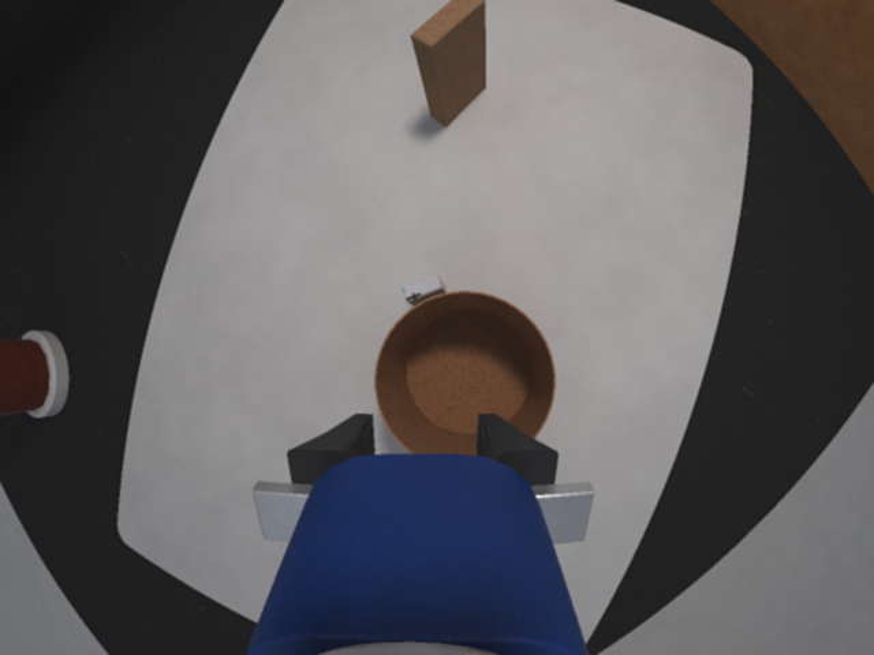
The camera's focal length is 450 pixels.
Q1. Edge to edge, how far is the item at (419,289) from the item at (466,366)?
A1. about 0.6 centimeters

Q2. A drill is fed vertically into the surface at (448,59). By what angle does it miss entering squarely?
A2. about 90°

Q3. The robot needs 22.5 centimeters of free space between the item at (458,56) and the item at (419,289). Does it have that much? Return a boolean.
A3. false

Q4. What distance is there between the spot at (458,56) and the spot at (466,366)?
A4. about 20.2 centimeters

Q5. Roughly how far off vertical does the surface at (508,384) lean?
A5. about 90°

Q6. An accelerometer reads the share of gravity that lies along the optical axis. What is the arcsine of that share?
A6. about 84°

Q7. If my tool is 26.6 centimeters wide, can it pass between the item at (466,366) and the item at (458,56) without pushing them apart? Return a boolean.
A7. false

